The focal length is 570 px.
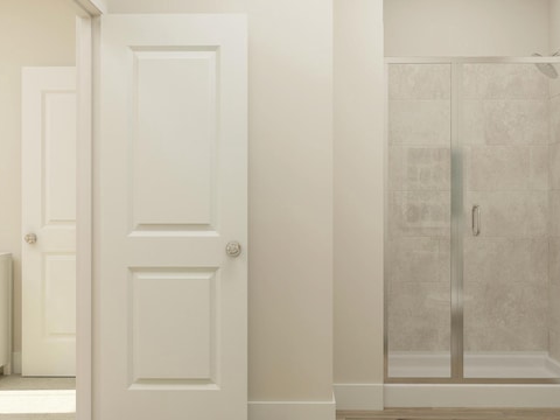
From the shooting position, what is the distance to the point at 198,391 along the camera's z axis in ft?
8.79

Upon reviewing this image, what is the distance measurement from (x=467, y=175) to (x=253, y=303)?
1.43 m

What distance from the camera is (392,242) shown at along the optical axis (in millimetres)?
3252

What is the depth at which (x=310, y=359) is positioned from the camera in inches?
112

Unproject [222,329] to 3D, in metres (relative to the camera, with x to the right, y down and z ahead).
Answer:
(-0.27, 0.56, 2.68)

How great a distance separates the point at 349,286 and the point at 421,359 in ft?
1.97

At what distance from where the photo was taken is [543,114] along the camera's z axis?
10.7 feet

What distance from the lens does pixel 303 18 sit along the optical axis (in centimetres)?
279

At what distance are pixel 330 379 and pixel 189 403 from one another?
0.69m

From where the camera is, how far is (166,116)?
8.78 ft

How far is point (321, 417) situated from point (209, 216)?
44.6 inches

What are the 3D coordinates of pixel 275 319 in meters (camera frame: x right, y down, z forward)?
(-0.02, 0.54, 2.83)

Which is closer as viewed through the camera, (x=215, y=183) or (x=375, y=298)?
(x=215, y=183)

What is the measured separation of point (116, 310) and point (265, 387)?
818 mm

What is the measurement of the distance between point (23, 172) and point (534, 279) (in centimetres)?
328

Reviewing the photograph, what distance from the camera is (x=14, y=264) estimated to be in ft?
12.9

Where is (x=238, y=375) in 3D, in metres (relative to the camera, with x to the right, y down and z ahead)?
(-0.19, 0.77, 2.68)

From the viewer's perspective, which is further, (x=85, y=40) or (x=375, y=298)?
(x=375, y=298)

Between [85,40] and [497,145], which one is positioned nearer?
[85,40]

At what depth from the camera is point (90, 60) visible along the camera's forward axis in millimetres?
2710

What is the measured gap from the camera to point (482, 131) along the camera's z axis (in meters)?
3.25
